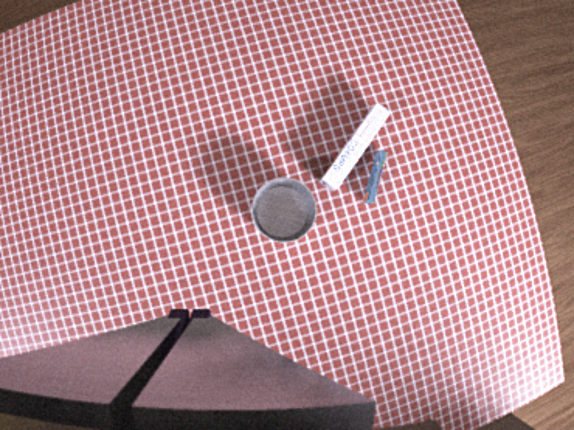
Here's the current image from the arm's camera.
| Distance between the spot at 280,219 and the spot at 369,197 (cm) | 10.4 |
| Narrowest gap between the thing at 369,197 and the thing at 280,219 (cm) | 6.1 |
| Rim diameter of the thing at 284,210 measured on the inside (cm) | 6.5 |
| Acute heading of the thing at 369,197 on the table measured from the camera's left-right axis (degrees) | 72 |
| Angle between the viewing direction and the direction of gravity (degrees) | 4 |
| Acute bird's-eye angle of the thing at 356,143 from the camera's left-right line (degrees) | 53 |
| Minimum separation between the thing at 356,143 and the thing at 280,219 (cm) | 2.0 |
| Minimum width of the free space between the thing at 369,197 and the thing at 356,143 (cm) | 1.6 |
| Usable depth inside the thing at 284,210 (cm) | 4.2 |
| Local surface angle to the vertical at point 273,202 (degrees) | 90 |
